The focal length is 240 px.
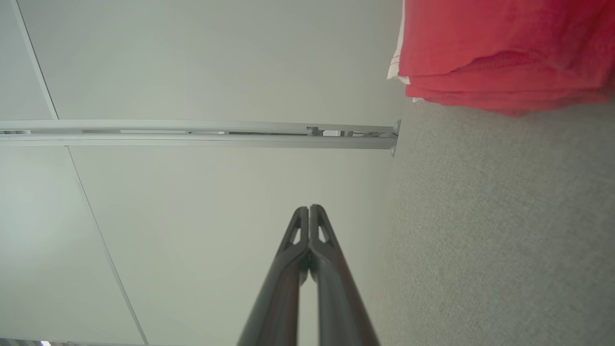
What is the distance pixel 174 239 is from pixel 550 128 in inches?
36.97

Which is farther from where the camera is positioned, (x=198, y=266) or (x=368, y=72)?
(x=198, y=266)

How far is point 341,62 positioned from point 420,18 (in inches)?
19.09

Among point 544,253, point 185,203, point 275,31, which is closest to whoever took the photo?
point 544,253

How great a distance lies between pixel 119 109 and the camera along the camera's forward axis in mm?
667

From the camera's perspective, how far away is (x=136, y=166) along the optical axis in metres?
0.70

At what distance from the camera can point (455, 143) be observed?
0.738 feet

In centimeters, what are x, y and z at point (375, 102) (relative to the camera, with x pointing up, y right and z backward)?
(19.7, 19.1, -66.7)

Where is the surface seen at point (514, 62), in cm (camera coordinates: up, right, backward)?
(5.6, 10.5, -11.7)

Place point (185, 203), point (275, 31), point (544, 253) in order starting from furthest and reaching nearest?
point (185, 203) > point (275, 31) > point (544, 253)

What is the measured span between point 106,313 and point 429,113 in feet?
4.21

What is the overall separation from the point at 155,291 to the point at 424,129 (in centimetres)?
107.9

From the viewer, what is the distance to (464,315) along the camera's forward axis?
0.20 m

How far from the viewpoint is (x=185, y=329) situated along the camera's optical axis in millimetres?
989

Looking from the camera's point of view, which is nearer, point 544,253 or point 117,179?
point 544,253

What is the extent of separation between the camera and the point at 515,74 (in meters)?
0.12

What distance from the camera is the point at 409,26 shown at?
185 millimetres

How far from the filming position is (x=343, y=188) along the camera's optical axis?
0.76 metres

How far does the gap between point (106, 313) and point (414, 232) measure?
1.20m

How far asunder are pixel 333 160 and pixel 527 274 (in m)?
0.60

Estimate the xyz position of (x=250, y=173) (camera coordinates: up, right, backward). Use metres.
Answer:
(-0.003, -0.173, -0.731)

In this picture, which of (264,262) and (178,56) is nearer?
(178,56)

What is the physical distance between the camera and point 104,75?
2.075 feet
